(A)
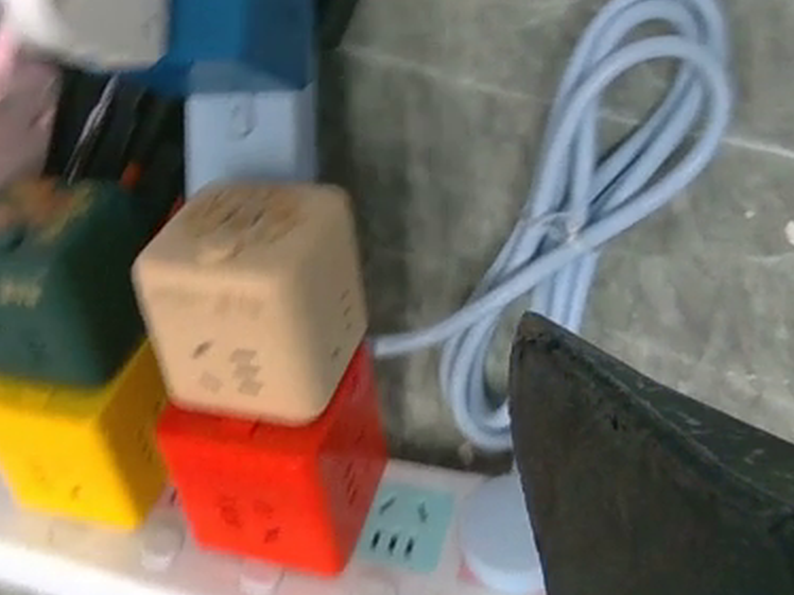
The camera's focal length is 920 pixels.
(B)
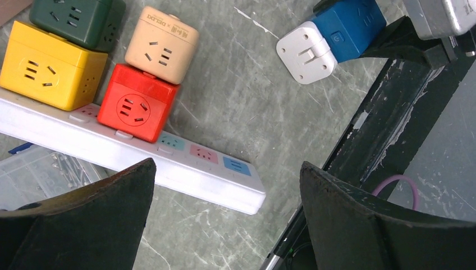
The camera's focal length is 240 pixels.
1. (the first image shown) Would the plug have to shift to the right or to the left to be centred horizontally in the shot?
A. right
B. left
A. right
